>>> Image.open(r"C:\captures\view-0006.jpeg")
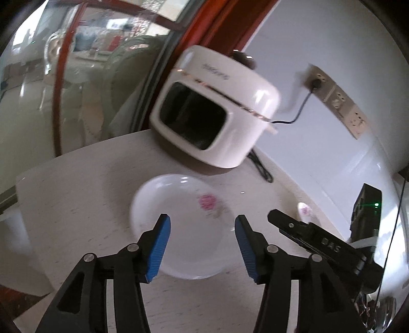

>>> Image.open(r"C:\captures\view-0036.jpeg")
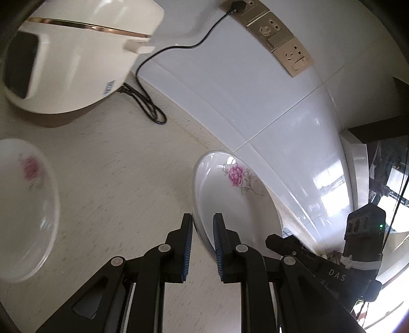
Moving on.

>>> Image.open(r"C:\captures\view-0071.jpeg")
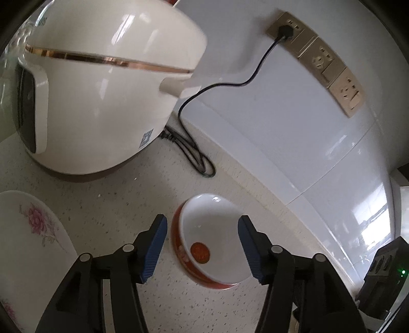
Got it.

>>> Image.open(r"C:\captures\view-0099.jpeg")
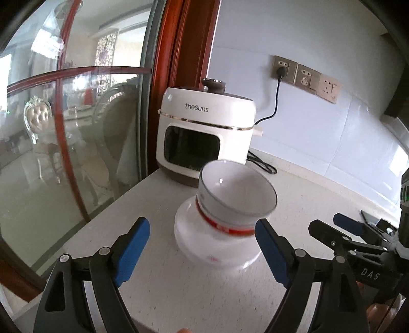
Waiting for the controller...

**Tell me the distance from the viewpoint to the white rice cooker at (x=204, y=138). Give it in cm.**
31.2 cm

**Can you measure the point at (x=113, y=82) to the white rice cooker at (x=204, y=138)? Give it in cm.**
32.3 cm

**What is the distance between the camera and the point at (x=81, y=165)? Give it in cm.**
36.3 cm

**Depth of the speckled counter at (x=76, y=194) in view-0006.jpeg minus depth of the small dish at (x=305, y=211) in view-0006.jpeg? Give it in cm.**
-26.8 cm

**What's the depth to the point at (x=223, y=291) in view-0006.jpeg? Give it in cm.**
16.3 cm

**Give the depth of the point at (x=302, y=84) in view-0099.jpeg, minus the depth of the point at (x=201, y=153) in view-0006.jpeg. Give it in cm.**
13.4 cm

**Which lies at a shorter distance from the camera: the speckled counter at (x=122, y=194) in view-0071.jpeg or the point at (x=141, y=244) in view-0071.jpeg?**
The point at (x=141, y=244) in view-0071.jpeg

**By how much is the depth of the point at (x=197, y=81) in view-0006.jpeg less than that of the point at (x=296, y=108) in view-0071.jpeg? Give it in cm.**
7.3 cm

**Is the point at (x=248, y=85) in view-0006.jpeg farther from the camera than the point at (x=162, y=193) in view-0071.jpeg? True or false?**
False

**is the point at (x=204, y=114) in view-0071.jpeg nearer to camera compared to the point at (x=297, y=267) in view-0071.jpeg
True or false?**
False

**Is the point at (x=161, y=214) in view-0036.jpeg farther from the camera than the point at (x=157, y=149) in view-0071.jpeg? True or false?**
False

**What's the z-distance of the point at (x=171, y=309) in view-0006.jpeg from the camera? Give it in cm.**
12.1 cm

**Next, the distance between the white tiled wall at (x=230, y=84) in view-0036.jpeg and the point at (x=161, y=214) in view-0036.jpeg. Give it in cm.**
32.3 cm

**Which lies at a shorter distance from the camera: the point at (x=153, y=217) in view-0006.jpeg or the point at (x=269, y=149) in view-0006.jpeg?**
The point at (x=153, y=217) in view-0006.jpeg

